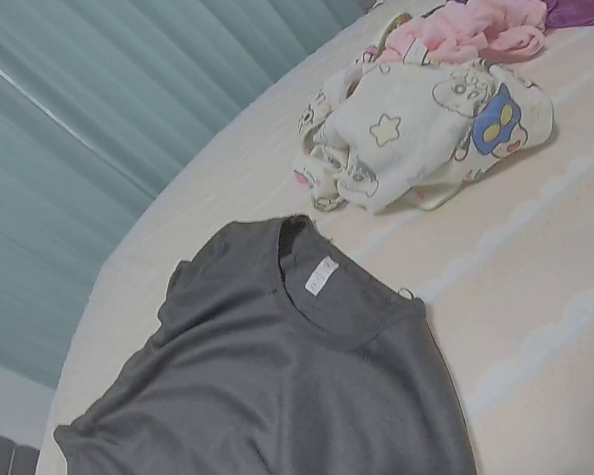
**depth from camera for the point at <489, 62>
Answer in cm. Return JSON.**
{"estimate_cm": 21.5}

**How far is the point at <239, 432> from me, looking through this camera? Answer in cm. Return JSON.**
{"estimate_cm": 21.4}

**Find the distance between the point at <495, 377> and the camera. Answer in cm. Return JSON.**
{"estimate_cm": 13.0}

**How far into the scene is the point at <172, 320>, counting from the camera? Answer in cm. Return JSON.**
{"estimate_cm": 39.4}

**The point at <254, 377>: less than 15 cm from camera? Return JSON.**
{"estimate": false}

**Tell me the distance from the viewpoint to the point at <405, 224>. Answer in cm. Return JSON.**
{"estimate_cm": 25.2}

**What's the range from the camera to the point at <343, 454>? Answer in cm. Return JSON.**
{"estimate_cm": 14.7}

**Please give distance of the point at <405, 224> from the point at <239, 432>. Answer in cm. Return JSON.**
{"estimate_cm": 20.2}

